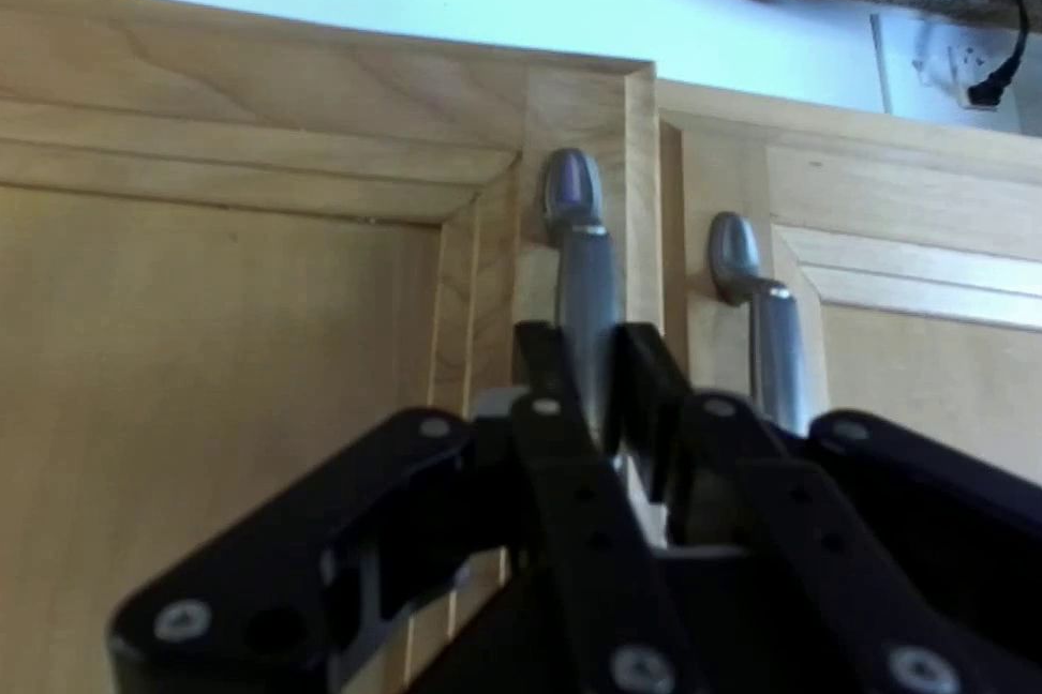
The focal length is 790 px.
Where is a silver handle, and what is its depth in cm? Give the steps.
Location: (589, 290)
Endpoints: (556, 300), (618, 293)
Apparent size = √((618 - 556)² + (300 - 293)²) = 62 px
True size ≈ 1.4 cm
Depth = focal length · true size / apparent size = 790 · 1.4 / 62 = 17.8 cm
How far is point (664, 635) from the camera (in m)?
0.07
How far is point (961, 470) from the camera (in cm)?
11.0
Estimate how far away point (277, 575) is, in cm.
8.9
